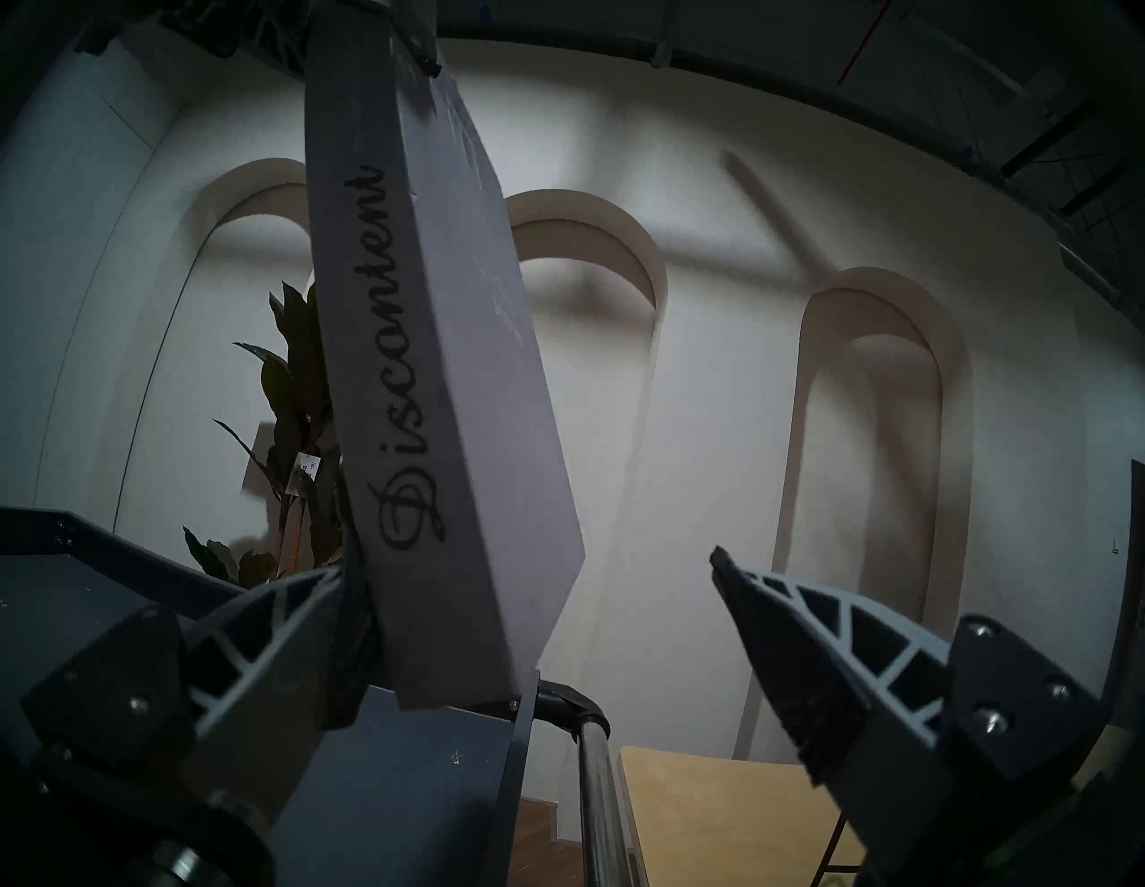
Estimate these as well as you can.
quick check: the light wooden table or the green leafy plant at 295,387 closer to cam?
The light wooden table
